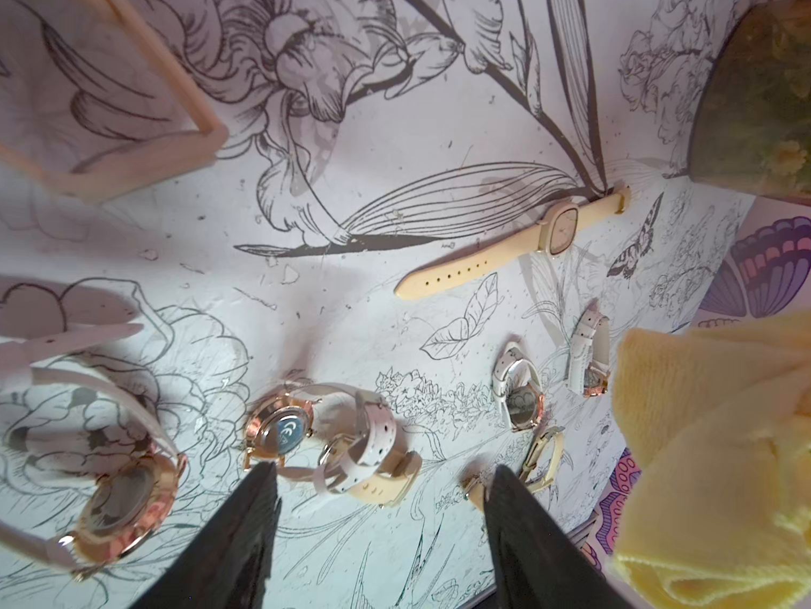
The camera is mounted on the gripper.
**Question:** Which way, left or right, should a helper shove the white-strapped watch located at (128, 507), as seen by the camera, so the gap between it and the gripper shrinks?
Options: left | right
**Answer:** right

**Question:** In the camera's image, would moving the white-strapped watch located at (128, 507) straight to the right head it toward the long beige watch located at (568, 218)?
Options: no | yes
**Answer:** yes

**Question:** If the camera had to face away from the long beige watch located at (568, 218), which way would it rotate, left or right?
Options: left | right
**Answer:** left

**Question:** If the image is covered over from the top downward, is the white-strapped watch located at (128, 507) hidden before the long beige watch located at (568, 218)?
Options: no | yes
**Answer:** no

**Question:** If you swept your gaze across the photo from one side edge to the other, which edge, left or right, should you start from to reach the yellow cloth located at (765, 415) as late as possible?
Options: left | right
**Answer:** left

